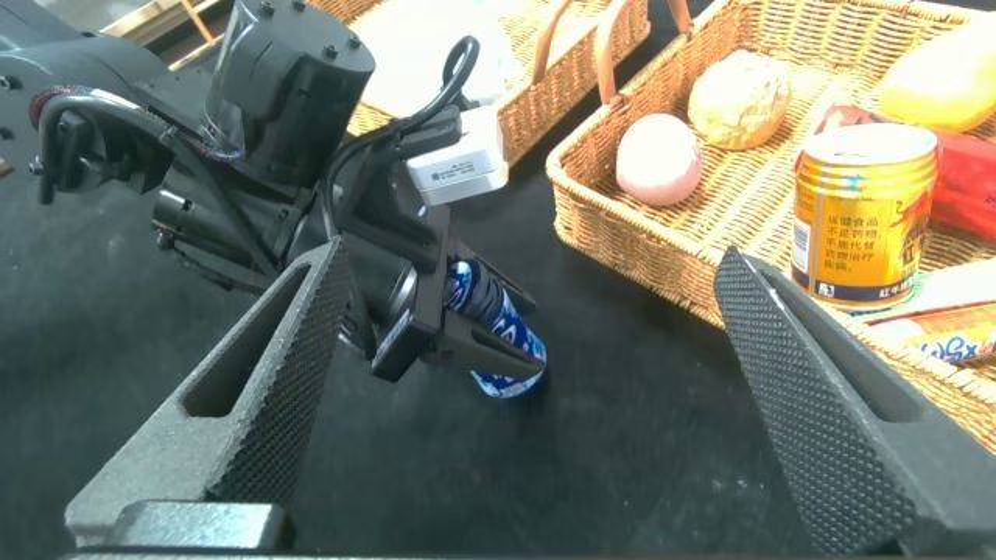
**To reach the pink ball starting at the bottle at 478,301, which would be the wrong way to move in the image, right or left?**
left

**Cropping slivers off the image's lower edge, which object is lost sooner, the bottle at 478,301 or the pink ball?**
the bottle

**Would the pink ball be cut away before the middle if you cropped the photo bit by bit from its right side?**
yes

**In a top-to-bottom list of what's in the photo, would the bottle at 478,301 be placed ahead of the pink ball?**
no

